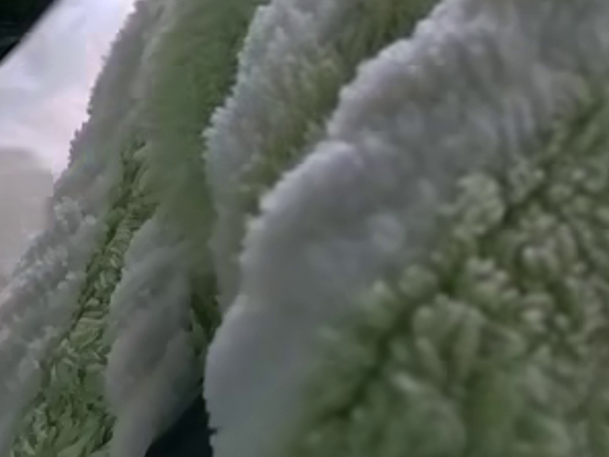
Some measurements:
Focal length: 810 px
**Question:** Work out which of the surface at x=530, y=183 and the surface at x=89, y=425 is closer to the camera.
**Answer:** the surface at x=530, y=183

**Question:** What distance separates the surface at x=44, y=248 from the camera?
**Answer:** 10.2 cm

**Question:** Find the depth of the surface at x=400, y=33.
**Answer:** 6.1 cm

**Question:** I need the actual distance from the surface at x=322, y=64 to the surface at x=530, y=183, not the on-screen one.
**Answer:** 1.8 cm

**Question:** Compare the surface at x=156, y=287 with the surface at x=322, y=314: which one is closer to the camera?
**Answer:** the surface at x=322, y=314

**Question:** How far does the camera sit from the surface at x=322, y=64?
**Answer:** 6.2 cm

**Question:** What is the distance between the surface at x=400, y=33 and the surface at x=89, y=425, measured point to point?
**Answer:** 5.8 cm

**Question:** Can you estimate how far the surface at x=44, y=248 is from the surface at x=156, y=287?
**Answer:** 2.4 cm

